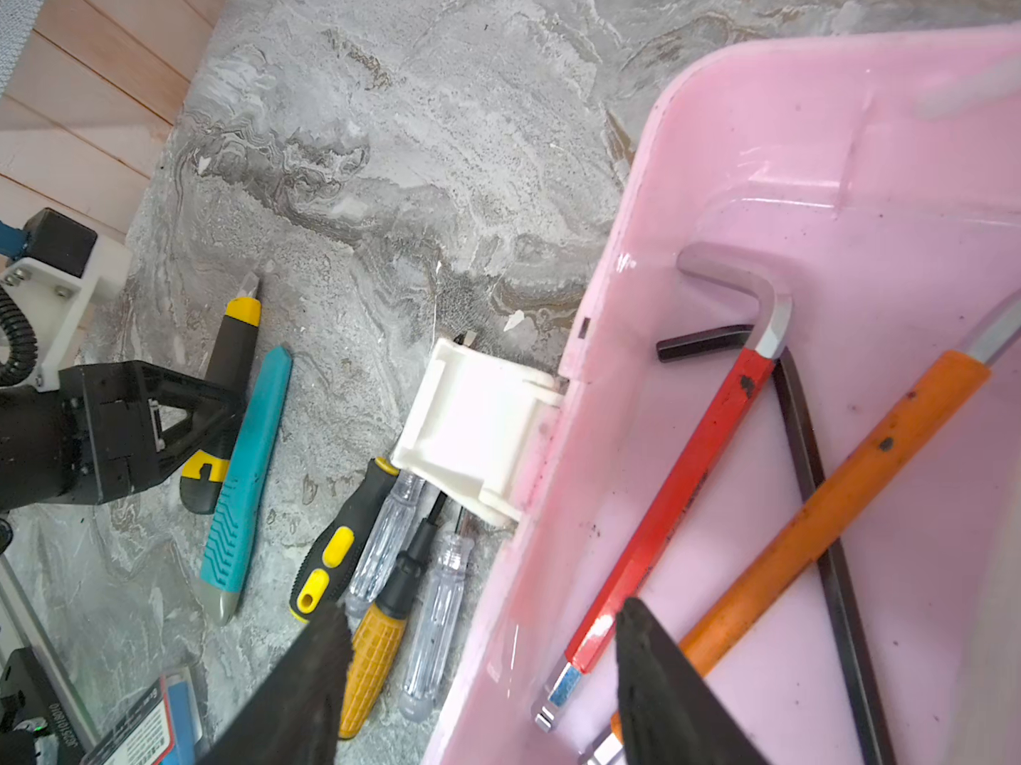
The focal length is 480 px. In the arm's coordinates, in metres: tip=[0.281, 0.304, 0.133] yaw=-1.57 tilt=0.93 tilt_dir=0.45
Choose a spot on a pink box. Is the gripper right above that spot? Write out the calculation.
Pink box: pixel (784, 158)
Spot straight below the gripper: (608, 583)
Gap right in the picture ~ 0.082 m
Gap up in the picture ~ 0.135 m
Picture right, in the arm's axes = (cos(yaw), sin(yaw)) = (cos(-1.57), sin(-1.57)) = (0.001, -1.000)
Picture up, in the arm's axes = (-sin(yaw), cos(yaw)) = (1.000, 0.001)
Move = gap right * picture right + gap up * picture up = 0.082 * (0.001, -1.000) + 0.135 * (1.000, 0.001) = (0.135, -0.082) m
New position = tip + move = (0.281, 0.304) + (0.135, -0.082) = (0.416, 0.222) m
Length of the move = sqrt(0.135**2 + (-0.082)**2) = 0.158 m
Lined up (within 0.02 m)? 0.158 >= 0.02, so no
